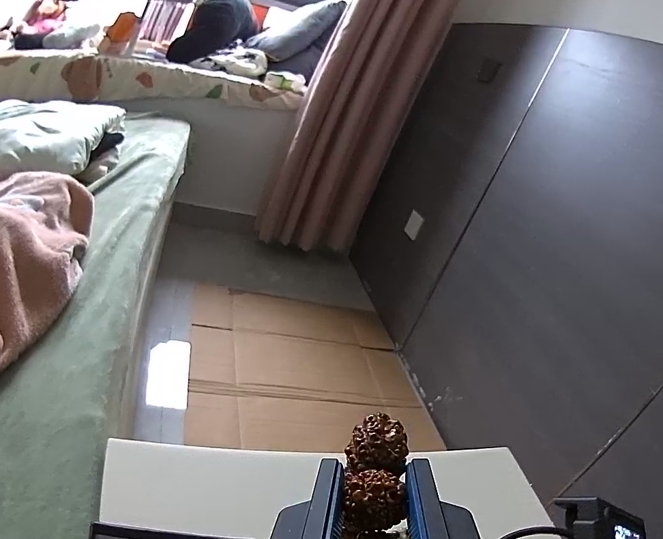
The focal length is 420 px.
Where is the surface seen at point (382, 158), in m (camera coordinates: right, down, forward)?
(0.200, -0.461, 1.682)

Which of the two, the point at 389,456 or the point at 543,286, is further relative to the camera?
the point at 543,286

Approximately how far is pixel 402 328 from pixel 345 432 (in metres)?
0.502

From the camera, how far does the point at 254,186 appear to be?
1.748 m

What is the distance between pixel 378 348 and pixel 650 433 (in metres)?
0.945

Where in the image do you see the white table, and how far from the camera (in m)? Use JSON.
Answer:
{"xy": [205, 482], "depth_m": 0.297}

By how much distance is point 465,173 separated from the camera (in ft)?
4.120

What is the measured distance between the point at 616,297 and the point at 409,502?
79.7cm

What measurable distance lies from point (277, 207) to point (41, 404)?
1388 mm

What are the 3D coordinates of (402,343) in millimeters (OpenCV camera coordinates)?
(239, 246, 1380)

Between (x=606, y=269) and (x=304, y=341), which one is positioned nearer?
(x=606, y=269)

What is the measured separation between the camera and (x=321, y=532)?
0.076 meters

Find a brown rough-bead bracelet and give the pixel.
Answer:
[374,489]

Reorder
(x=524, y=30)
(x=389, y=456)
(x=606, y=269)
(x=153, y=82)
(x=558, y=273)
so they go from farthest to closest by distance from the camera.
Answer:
(x=153, y=82) → (x=524, y=30) → (x=558, y=273) → (x=606, y=269) → (x=389, y=456)

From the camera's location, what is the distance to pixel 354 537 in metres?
0.101

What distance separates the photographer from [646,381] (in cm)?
57.7

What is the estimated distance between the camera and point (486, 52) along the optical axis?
126.8 cm

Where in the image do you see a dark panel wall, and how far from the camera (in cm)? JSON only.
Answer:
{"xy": [641, 269], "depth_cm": 64.4}

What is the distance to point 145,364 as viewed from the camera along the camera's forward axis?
98.0cm

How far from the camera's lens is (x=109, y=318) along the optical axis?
445 millimetres
